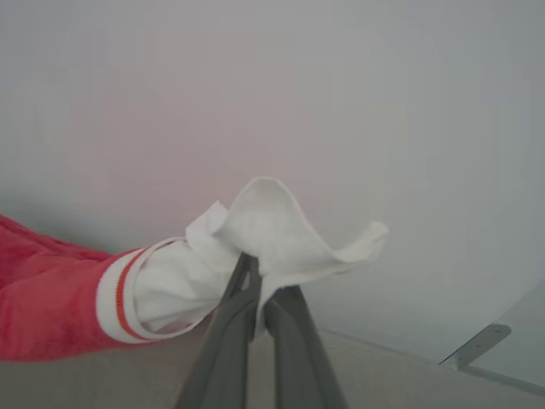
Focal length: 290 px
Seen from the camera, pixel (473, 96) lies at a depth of 0.286 m.
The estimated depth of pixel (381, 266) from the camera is 0.416 m.
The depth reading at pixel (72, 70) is 0.310 m.
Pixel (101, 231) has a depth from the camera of 0.444 m.
